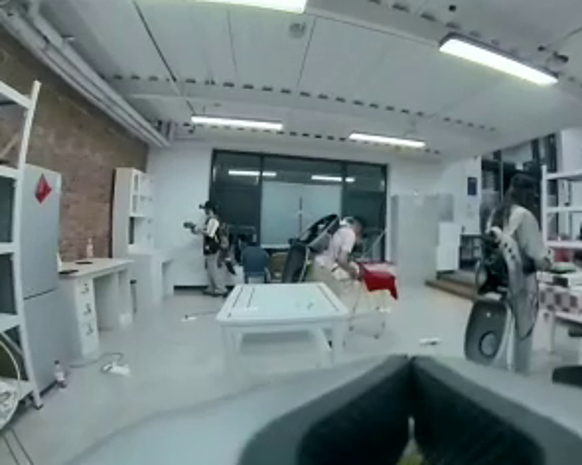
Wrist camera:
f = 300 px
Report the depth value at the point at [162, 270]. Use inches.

197.7in

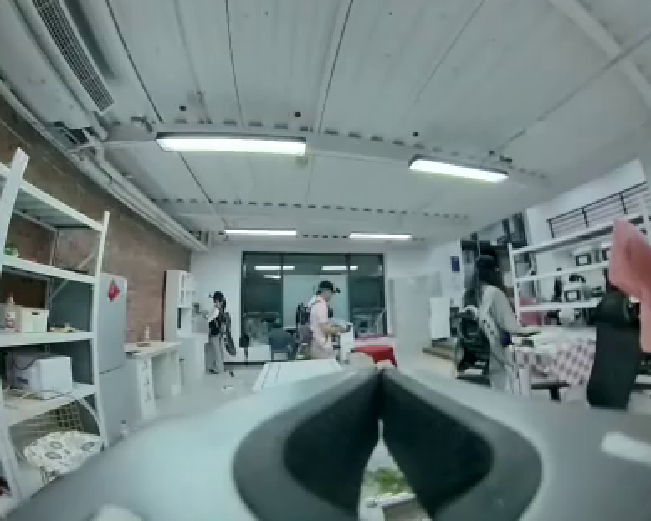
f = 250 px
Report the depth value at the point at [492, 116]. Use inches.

71.6in

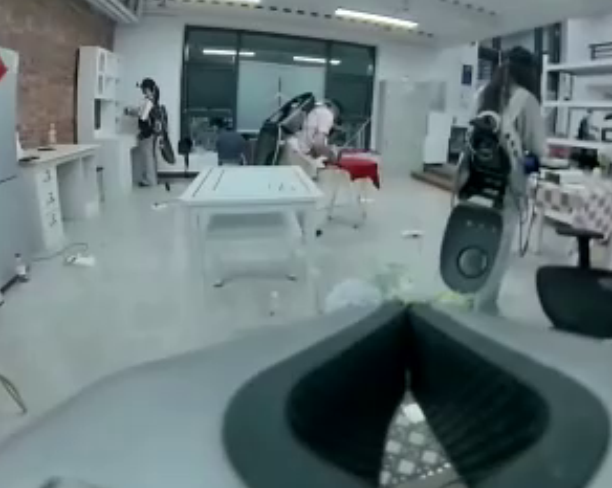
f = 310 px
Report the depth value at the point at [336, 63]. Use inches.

178.2in

